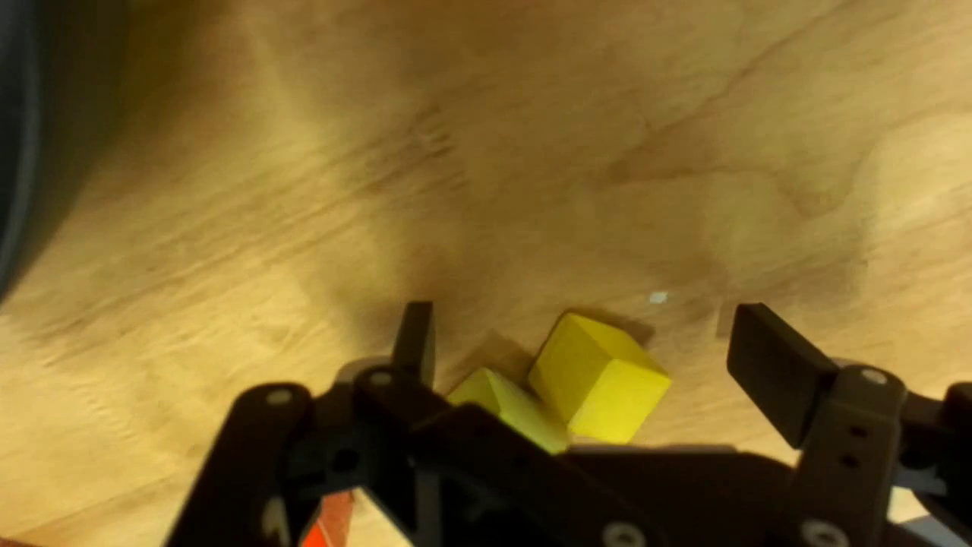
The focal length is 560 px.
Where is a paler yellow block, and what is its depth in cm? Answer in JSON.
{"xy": [520, 413], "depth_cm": 15.7}
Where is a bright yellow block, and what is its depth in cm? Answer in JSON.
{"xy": [600, 380], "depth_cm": 15.0}
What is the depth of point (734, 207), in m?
0.150
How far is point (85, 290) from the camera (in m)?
0.151
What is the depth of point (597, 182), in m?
0.144
